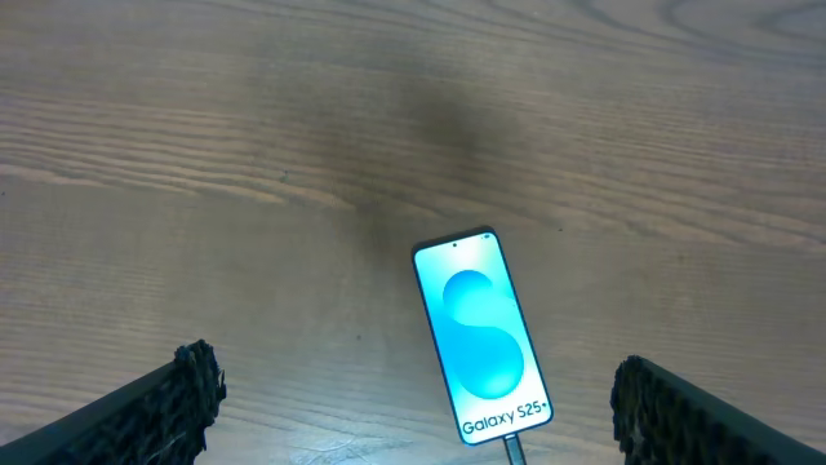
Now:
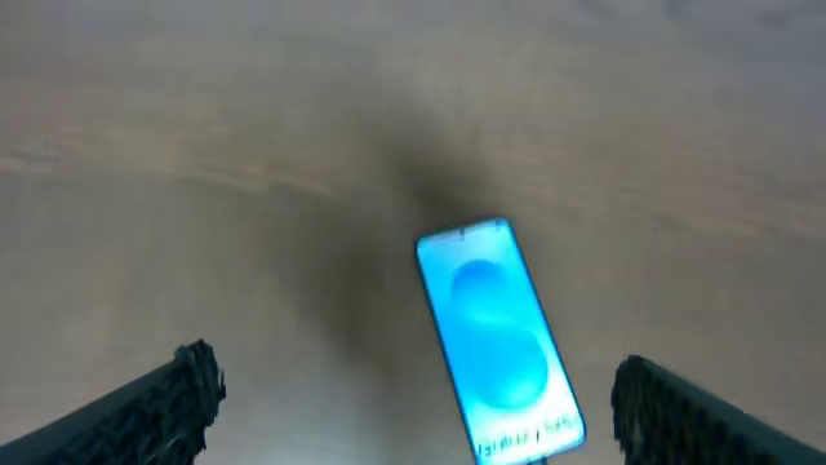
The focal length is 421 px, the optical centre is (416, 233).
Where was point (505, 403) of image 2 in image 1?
[486, 393]
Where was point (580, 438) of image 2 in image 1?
[547, 420]
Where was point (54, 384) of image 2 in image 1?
[120, 371]
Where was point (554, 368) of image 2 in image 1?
[529, 364]
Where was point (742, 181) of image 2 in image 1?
[715, 193]
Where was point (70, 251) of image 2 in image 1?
[120, 259]
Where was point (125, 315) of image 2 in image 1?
[171, 315]
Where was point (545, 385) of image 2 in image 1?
[521, 378]
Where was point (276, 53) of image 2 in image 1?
[288, 68]
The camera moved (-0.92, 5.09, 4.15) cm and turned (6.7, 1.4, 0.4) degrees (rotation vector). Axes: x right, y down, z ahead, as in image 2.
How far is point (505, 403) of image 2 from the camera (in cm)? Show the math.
In image 1: (486, 393)
Lens distortion: small
Corrected for the turn = (486, 393) rotated by (-6.7, -1.4, -0.4) degrees = (480, 451)
Shift in y = 451 - 403 = 48 px
Pixels from centre = 451 - 233 = 218 px
Depth = (focal length * move down - pixels from centre * move ahead) / shift = (421 * 5.09 - 218 * 4.15) / 48 = (2142.89 - 904.7) / 48 = 1238.19 / 48 = 25.8 cm
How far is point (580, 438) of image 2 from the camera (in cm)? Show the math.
In image 1: (547, 420)
Lens distortion: small
Corrected for the turn = (547, 420) rotated by (-6.7, -1.4, -0.4) degrees = (545, 480)
Shift in y = 480 - 438 = 42 px
Pixels from centre = 480 - 233 = 247 px
Depth = (focal length * move down - pixels from centre * move ahead) / shift = (421 * 5.09 - 247 * 4.15) / 42 = (2142.89 - 1025.05) / 42 = 1117.84 / 42 = 26.6 cm
